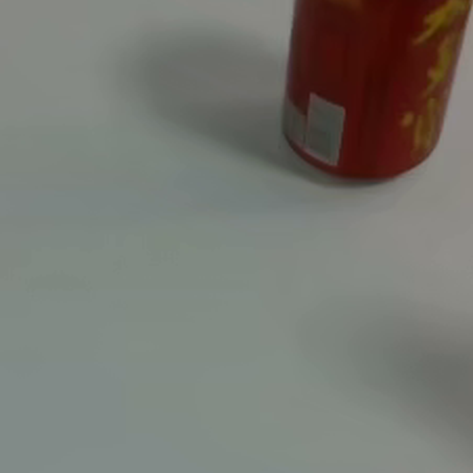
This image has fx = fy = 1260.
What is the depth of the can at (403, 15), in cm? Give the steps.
Physical span ≈ 5.9 cm
Opposite edges: (295, 3), (466, 22)
Span in the image = √((466 - 295)² + (22 - 3)²) = 172 px
Distance from the camera = focal length · physical span / span in the image = 1260 · 5.9 / 172 = 43.2 cm
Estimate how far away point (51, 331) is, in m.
0.452
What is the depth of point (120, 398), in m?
0.434
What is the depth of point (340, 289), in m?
0.467
